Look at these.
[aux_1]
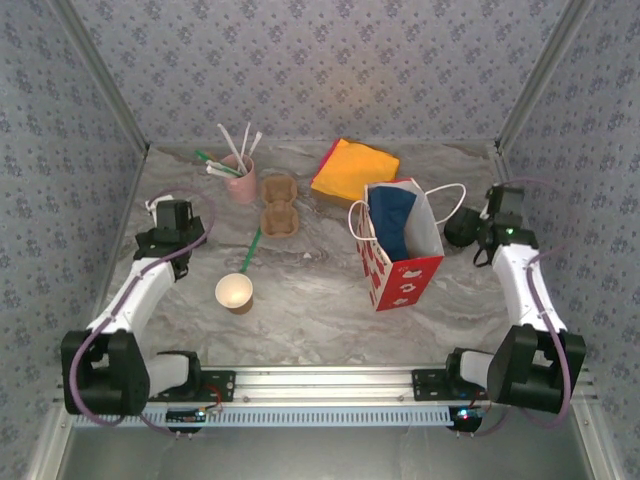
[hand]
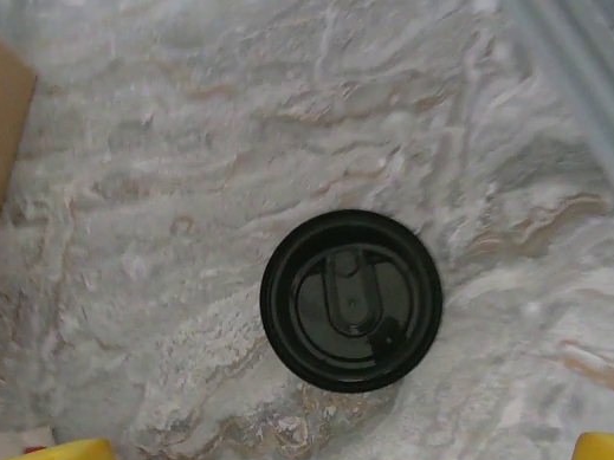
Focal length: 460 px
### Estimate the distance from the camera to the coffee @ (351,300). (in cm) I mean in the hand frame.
24.2 centimetres

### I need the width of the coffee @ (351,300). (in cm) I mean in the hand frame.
8.9 centimetres

